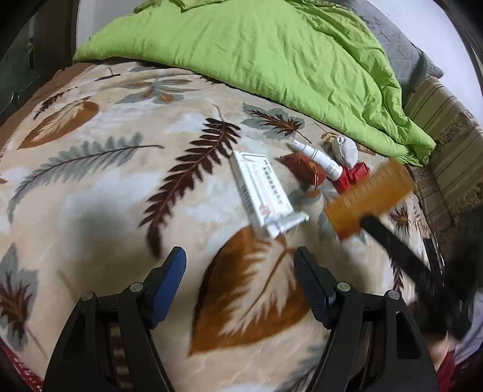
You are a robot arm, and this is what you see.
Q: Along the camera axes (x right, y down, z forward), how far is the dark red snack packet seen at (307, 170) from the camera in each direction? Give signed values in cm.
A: (9.7, -4.3, 25.3)
